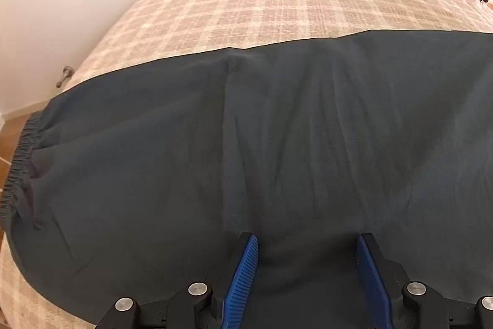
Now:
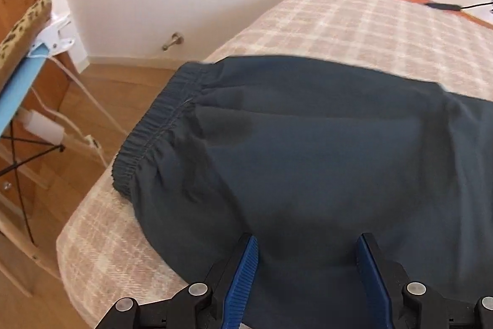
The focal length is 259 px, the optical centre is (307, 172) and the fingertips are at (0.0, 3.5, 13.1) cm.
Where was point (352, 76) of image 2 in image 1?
[139, 74]
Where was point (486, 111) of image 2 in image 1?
[287, 53]
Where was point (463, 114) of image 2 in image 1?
[249, 66]
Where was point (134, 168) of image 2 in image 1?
[5, 215]
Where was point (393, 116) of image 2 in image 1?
[167, 100]
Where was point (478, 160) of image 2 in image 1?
[265, 110]
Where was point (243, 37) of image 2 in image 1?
[83, 66]
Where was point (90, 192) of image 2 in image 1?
[2, 245]
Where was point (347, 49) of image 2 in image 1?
[159, 44]
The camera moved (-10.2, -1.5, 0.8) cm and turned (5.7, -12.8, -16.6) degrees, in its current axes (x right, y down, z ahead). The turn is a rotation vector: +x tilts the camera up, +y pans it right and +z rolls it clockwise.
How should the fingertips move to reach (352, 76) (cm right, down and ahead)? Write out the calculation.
Same point in image 1: (139, 74)
Lens distortion: too large to triangulate
Depth by eye ≈ 18.5 cm
Right of the camera ≈ 3.4 cm
Down from the camera ≈ -7.3 cm
Offset = (right, down, depth) - fingertips = (3.4, -7.3, 18.5) - (0.0, 3.5, 13.1) = (3.4, -10.8, 5.4) cm
If I closed now, would that point be between the fingertips? no
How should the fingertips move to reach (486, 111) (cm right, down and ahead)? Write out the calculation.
Same point in image 1: (287, 53)
Lens distortion: too large to triangulate
Depth by eye ≈ 17.6 cm
Right of the camera ≈ 15.1 cm
Down from the camera ≈ -5.1 cm
Offset = (right, down, depth) - fingertips = (15.1, -5.1, 17.6) - (0.0, 3.5, 13.1) = (15.1, -8.6, 4.5) cm
If I closed now, would that point be between the fingertips? no
